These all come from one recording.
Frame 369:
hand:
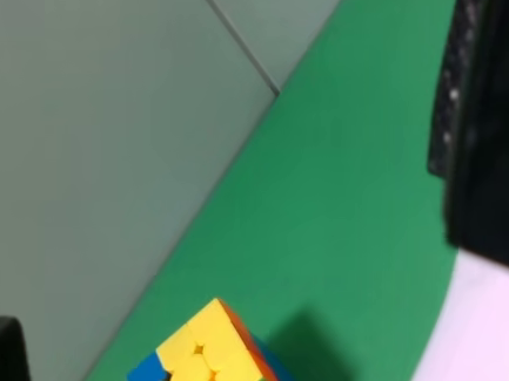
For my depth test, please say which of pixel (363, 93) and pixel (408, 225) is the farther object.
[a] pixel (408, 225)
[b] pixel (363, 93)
b
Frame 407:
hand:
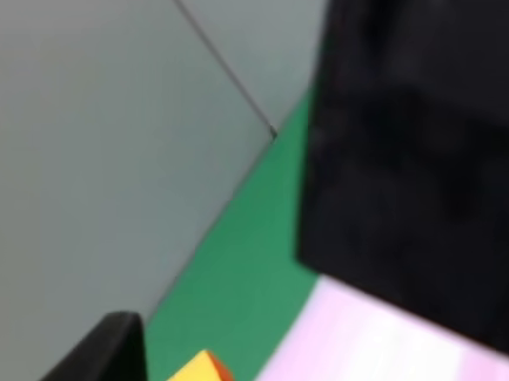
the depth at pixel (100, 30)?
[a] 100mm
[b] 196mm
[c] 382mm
c
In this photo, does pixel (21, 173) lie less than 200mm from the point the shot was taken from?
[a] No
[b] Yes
a
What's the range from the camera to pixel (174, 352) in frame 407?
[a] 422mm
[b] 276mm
a
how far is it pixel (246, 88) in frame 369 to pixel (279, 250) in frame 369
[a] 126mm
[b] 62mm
a
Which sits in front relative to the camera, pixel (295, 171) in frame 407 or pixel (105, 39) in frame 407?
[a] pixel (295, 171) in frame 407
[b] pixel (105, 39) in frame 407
b
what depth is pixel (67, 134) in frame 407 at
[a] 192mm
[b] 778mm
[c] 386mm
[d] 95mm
c
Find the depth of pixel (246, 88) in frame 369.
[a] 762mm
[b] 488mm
b
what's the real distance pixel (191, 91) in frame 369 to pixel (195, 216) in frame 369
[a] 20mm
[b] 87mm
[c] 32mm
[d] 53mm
b
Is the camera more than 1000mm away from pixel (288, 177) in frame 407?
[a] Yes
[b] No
b
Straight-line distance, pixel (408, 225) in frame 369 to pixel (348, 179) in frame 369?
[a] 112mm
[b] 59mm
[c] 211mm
b
